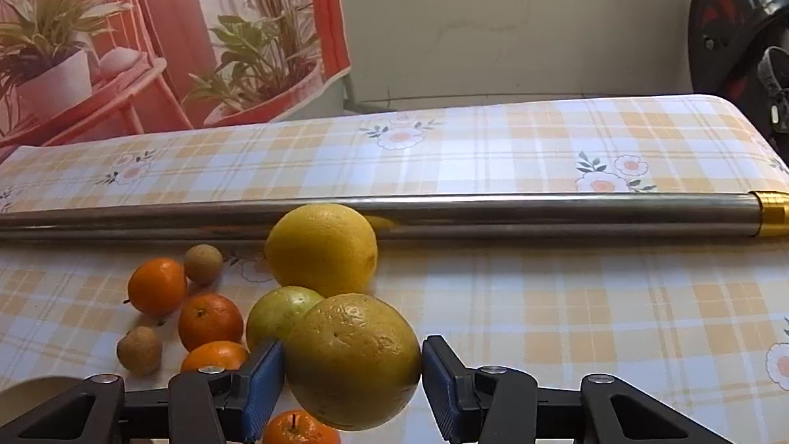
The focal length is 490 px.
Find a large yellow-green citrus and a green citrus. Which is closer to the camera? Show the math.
Large yellow-green citrus: at (353, 361), depth ≈ 12.3 cm
Green citrus: at (280, 315), depth ≈ 23.4 cm
Depths: 12.3 < 23.4
Closer to the camera: large yellow-green citrus
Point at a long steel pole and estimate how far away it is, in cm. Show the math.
Location: (507, 216)
Edge pixels: (397, 196), (398, 239)
Apparent span = √((398 − 397)² + (239 − 196)²) = 43 px
Physical span ≈ 2.6 cm
Distance = focal length × physical span / apparent span = 490 × 2.6 / 43 = 29.6 cm
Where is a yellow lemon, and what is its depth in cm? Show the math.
Location: (322, 248)
Edge pixels: (263, 250), (378, 250)
Apparent span = 378 − 263 = 115 px
Physical span ≈ 6.6 cm
Distance = focal length × physical span / apparent span = 490 × 6.6 / 115 = 28.1 cm
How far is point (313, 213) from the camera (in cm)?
26.9
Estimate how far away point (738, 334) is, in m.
0.205
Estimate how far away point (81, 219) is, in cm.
36.9
